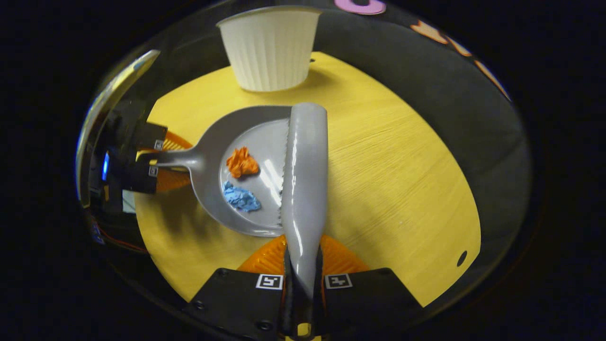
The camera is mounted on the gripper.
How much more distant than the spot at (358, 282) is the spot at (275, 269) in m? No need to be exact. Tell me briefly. Looks like 0.02 metres.
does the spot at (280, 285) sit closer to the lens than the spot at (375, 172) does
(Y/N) Y
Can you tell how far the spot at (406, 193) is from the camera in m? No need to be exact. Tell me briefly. That's 0.21 metres.
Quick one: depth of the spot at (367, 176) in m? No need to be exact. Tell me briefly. Approximately 0.21 metres.
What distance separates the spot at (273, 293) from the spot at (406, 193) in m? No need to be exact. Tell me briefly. Looks like 0.25 metres.
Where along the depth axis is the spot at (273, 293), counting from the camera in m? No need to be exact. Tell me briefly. Looks like 0.06 metres.
